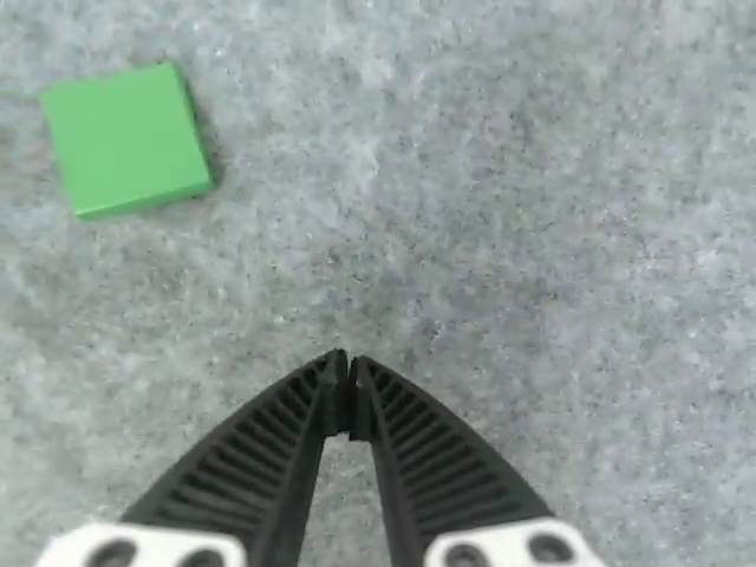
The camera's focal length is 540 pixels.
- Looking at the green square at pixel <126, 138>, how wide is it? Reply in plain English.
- The real width of the green square at pixel <126, 138> is roughly 3.6 centimetres.
